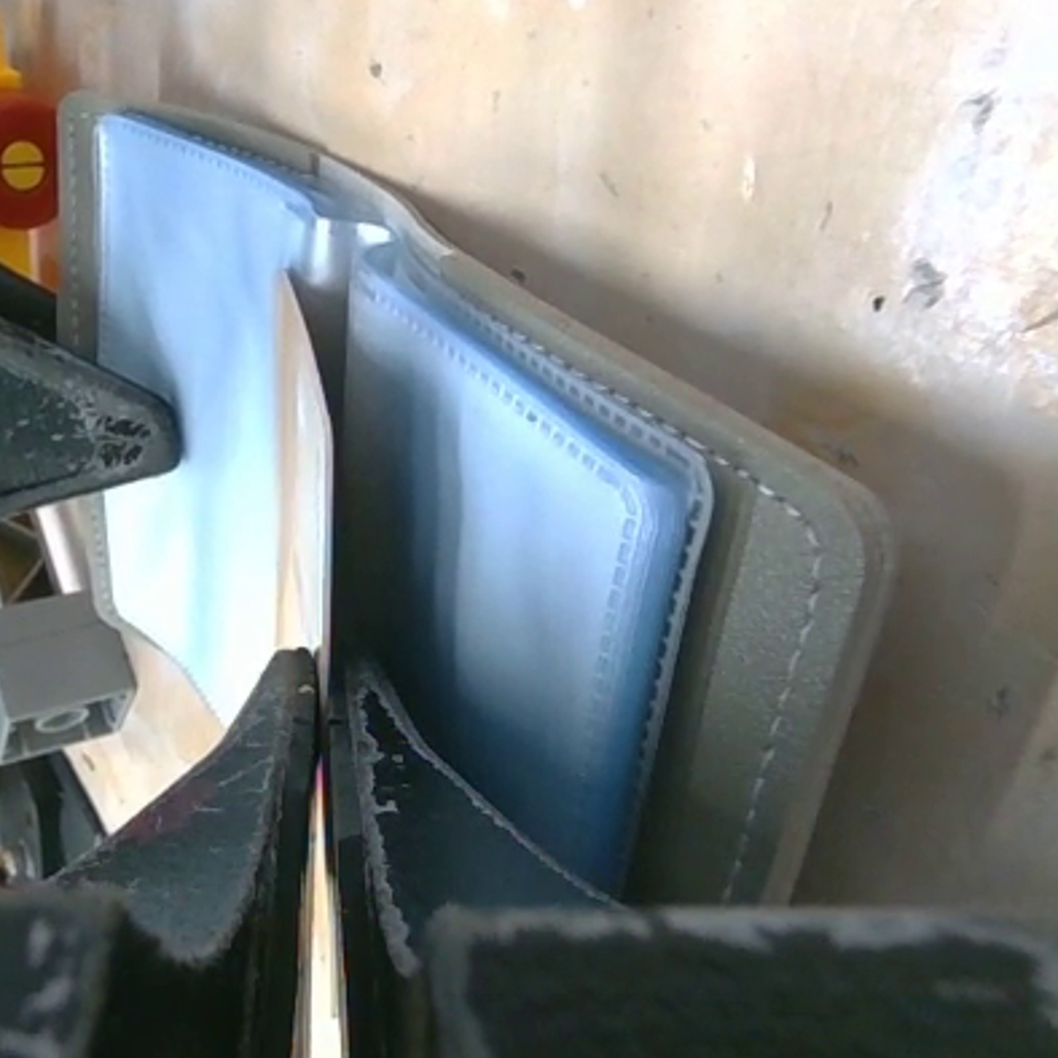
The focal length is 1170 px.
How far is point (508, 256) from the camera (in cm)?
12.5
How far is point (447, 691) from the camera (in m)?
0.123
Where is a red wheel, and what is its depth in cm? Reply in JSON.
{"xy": [6, 119], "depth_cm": 23.3}
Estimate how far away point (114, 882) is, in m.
0.077
